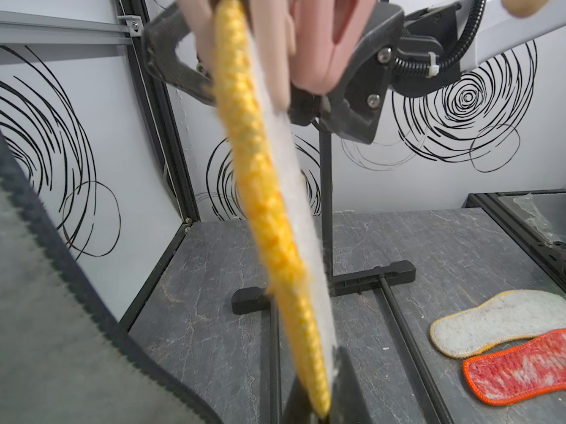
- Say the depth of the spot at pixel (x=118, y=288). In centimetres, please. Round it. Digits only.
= 54
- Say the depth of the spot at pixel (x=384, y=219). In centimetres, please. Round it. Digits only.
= 64
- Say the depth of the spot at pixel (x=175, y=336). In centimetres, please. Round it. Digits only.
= 46
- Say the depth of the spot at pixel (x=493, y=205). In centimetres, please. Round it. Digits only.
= 63
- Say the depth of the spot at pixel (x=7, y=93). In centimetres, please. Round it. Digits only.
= 39
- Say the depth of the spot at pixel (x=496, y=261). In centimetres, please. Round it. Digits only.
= 49
